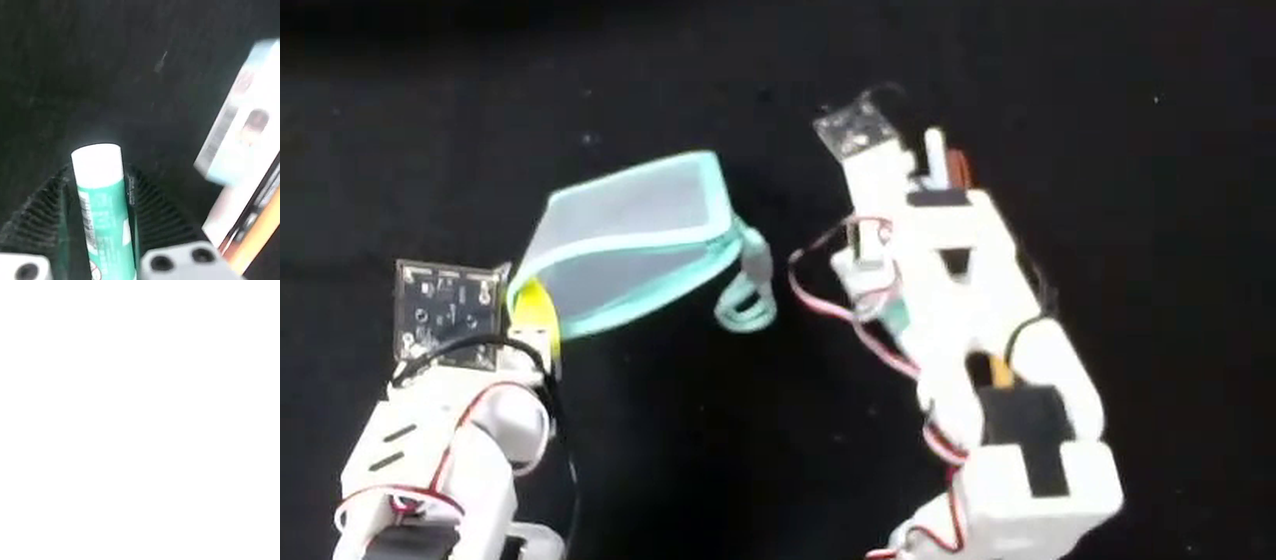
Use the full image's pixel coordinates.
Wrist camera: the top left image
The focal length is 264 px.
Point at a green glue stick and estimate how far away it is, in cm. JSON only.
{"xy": [101, 204], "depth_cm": 11.6}
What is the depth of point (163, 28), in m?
0.11
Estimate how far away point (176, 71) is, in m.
0.12
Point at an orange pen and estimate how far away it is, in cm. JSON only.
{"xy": [272, 213], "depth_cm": 12.6}
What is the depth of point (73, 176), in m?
0.12
